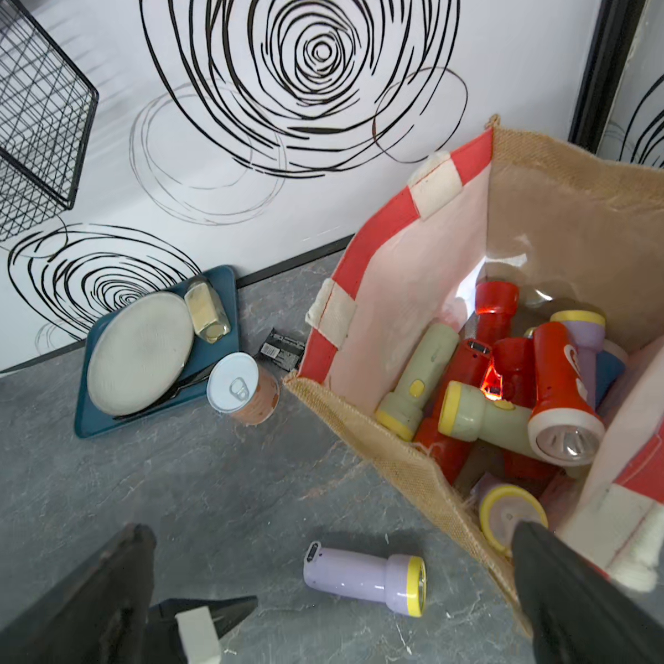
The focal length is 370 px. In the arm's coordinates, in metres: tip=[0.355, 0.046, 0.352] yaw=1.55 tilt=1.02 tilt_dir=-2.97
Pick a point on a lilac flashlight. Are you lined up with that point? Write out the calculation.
Lilac flashlight: at (340, 572)
Going straight down, the gripper lands at: (438, 557)
Error right in the picture ≈ -0.094 m
Error up in the picture ≈ -0.012 m
Picture right, in the arm's axes = (cos(yaw), sin(yaw)) = (cos(1.55), sin(1.55)) = (0.021, 1.000)
Picture up, in the arm's axes = (-sin(yaw), cos(yaw)) = (-1.000, 0.021)
Move = error right * picture right + error up * picture up = -0.094 * (0.021, 1.000) + (-0.012) * (-1.000, 0.021) = (0.010, -0.094) m
Target = tip + move = (0.355, 0.046) + (0.010, -0.094) = (0.365, -0.048) m
Distance to move = sqrt(0.010^2 + (-0.094)^2) = 0.095 m
Lined up (within 0.02 m)? 0.095 >= 0.02, so no
